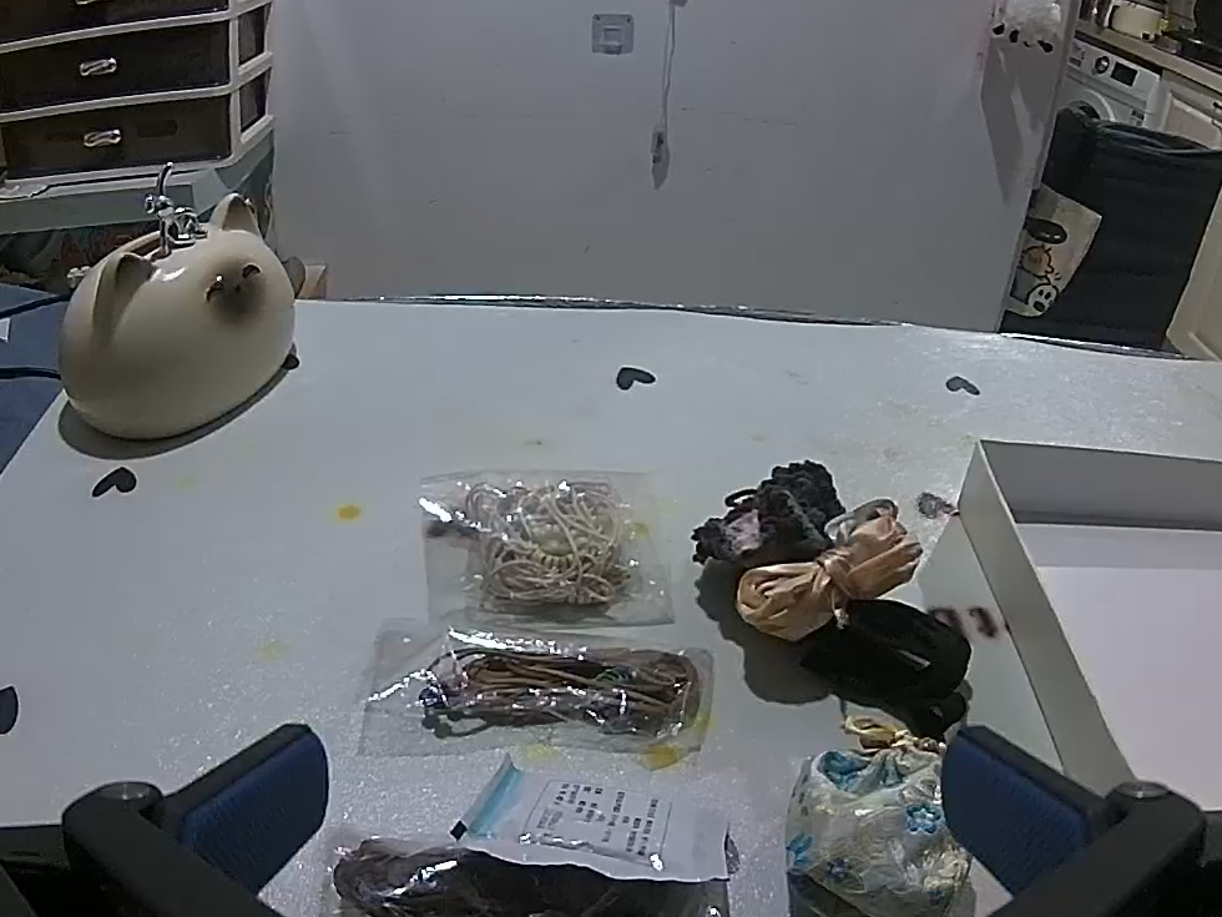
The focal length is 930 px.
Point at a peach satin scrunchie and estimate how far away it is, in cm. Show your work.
Location: (784, 600)
Endpoints: (744, 618), (917, 543)
Size in the image = sqrt((917 - 744)^2 + (618 - 543)^2) = 189 px
True size: about 8.9 cm
Distance = focal length * true size / size in the image = 930 * 8.9 / 189 = 43.8 cm
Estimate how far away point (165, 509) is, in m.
0.496
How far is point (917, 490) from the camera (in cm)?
57.7
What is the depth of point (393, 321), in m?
0.693
